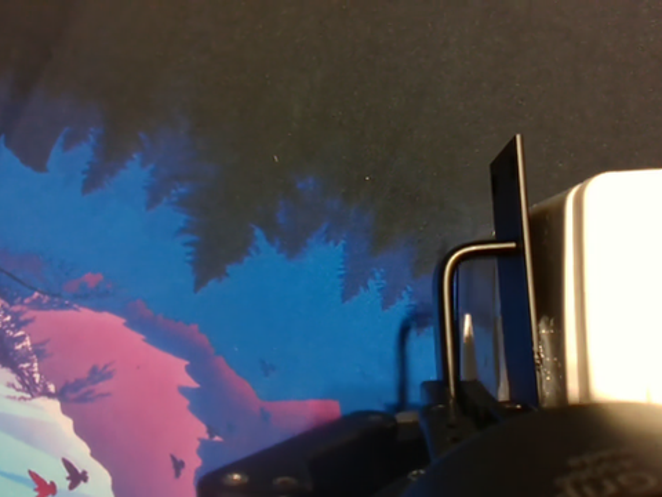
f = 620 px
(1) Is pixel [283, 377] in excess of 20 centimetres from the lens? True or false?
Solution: true
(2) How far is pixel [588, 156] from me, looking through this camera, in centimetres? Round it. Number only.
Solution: 38
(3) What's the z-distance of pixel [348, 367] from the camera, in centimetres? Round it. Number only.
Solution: 38
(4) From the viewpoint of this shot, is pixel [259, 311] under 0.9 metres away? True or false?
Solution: true
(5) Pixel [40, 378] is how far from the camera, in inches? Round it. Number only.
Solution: 15
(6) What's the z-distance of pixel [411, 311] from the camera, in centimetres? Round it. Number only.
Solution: 38
